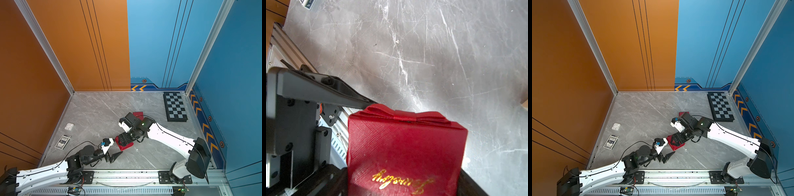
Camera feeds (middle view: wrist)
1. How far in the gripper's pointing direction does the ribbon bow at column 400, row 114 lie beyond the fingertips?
0.014 meters
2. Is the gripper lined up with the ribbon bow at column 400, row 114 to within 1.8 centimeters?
no
